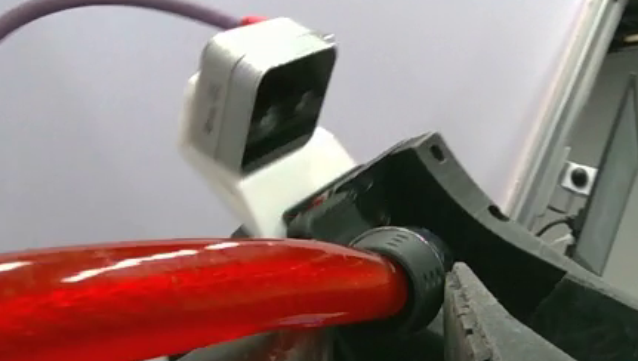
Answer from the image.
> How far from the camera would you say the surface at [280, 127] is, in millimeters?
215 mm
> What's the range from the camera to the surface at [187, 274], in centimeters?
7.6 cm
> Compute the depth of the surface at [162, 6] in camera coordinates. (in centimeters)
69.2 cm
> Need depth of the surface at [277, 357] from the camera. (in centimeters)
8.8 cm
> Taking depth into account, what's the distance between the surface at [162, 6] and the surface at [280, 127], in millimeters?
525 mm
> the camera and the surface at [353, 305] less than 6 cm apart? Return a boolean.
false
